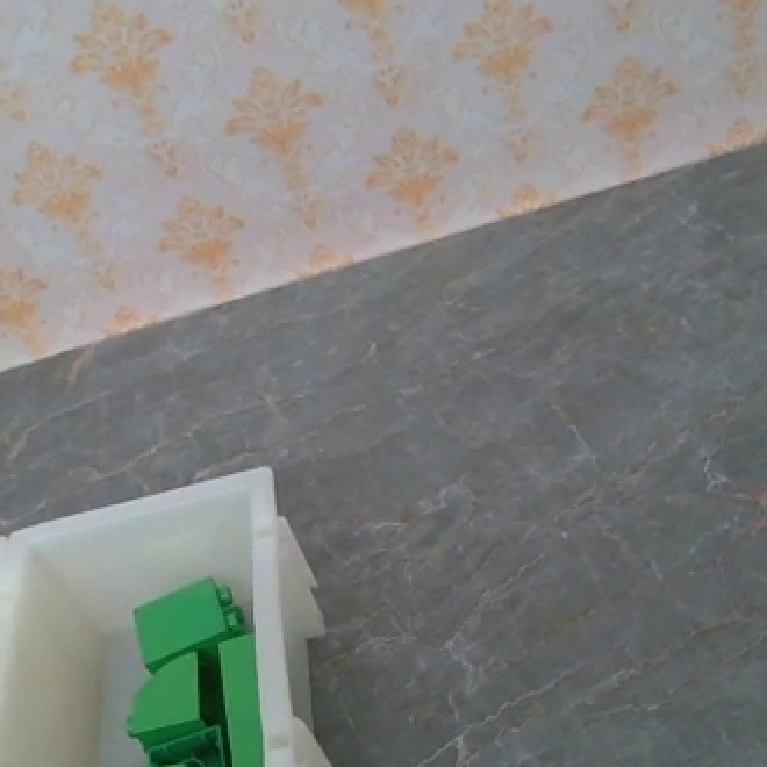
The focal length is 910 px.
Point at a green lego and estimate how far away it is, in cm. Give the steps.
Pixel: (191, 619)
Endpoints: (140, 643), (233, 605)
Apparent span = √((233 - 140)² + (643 - 605)²) = 100 px
Physical span ≈ 4.3 cm
Distance = focal length × physical span / apparent span = 910 × 4.3 / 100 = 39.1 cm
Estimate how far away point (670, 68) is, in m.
0.554
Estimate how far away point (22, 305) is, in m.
0.619
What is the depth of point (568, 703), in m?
0.363
